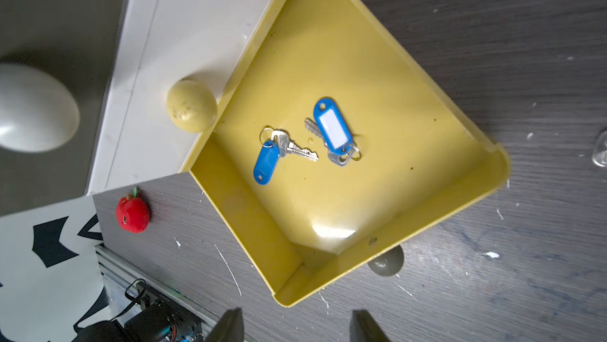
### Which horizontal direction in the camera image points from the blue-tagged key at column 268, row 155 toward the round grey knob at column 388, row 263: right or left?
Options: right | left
right

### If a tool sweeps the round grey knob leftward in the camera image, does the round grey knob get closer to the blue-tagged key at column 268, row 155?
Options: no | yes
yes

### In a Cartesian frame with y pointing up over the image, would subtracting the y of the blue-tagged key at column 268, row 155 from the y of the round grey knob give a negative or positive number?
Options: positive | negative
negative

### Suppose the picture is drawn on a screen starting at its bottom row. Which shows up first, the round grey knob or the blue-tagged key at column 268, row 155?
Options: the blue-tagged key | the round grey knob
the round grey knob

